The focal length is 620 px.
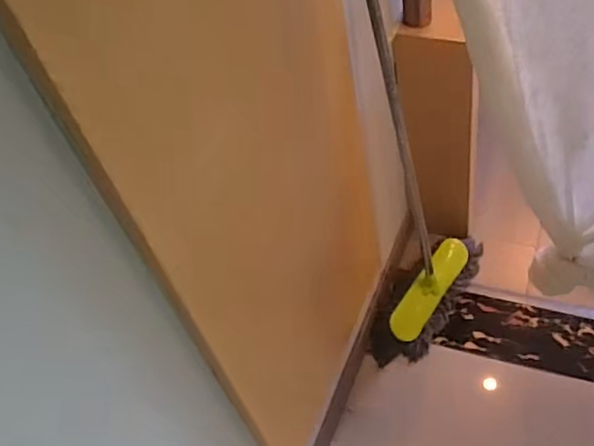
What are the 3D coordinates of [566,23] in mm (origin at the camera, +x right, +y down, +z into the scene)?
(408, -304, 890)

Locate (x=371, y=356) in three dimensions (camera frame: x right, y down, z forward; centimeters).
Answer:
(20.1, 35.5, 161.1)

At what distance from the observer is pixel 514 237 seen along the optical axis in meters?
1.773

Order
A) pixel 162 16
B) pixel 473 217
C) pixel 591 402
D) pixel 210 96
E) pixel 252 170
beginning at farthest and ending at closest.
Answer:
1. pixel 473 217
2. pixel 591 402
3. pixel 252 170
4. pixel 210 96
5. pixel 162 16

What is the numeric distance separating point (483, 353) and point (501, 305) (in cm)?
15.6

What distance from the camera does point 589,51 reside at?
91.9 cm

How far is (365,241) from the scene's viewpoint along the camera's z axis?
1479 millimetres

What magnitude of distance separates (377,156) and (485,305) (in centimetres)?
53.0

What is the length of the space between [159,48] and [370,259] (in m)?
0.901

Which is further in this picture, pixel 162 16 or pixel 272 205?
pixel 272 205

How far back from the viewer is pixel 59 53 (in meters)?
0.637

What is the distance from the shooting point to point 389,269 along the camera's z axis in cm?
175.2

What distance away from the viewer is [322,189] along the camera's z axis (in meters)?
1.210

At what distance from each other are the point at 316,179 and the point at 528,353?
32.42 inches

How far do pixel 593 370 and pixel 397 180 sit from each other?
2.370 feet

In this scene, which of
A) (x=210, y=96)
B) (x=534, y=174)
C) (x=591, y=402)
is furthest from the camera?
(x=591, y=402)

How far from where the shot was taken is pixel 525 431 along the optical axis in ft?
5.031

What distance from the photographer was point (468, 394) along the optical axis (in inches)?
62.29

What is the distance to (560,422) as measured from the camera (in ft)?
5.038

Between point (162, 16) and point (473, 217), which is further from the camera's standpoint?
point (473, 217)

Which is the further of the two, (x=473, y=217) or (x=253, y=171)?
(x=473, y=217)

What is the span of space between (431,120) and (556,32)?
860 millimetres

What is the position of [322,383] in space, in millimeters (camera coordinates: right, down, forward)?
(59, 351, 1346)
